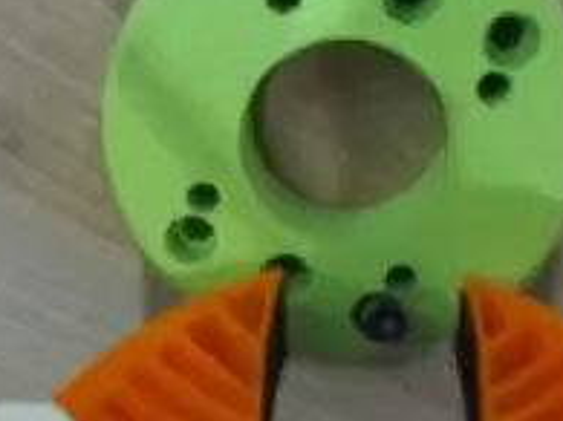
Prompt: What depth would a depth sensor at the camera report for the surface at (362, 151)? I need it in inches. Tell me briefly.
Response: From where the picture was taken, the surface at (362, 151) is about 8.1in away.

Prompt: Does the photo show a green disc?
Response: yes

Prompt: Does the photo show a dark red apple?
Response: no

